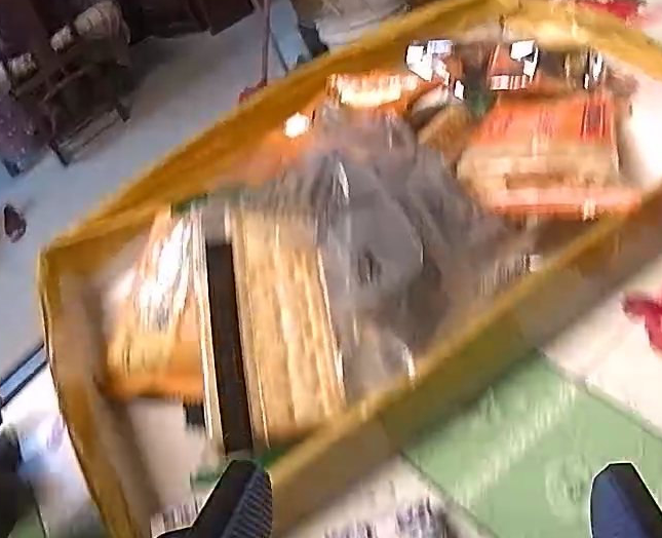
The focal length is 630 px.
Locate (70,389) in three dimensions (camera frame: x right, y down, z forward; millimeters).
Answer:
(-101, 44, 225)

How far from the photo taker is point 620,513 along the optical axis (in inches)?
3.62

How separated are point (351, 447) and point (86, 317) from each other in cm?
17.0

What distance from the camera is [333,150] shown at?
0.200m

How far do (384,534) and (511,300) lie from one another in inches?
3.06

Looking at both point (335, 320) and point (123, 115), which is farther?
point (123, 115)

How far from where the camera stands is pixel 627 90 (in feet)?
0.895

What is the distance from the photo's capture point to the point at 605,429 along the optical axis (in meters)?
0.175

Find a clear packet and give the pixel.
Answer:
(402,229)

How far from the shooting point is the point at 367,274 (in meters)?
0.185

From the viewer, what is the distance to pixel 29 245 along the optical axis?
239.6 cm

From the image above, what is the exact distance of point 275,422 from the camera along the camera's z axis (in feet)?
0.637

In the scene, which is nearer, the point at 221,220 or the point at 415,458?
the point at 415,458

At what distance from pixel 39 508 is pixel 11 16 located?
2.946 metres

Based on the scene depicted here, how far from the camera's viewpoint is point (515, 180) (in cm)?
20.5

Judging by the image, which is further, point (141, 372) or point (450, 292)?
point (141, 372)

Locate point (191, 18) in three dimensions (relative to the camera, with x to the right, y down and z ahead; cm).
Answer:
(-88.0, -150.6, 357.1)

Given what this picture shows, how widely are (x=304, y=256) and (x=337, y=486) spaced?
78mm
